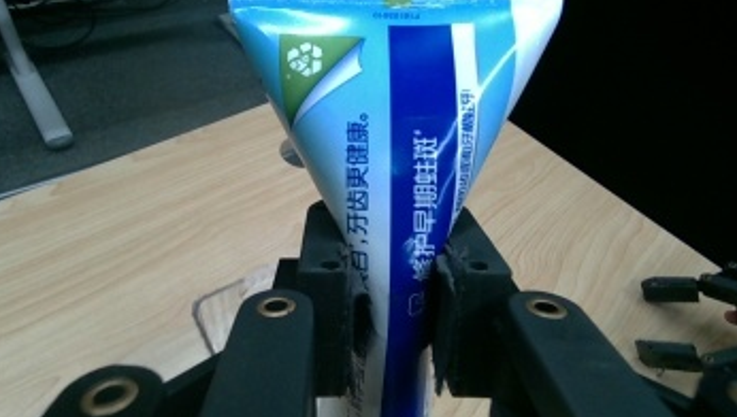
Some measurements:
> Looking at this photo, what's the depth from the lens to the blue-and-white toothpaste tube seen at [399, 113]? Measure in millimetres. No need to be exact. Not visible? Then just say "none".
80 mm
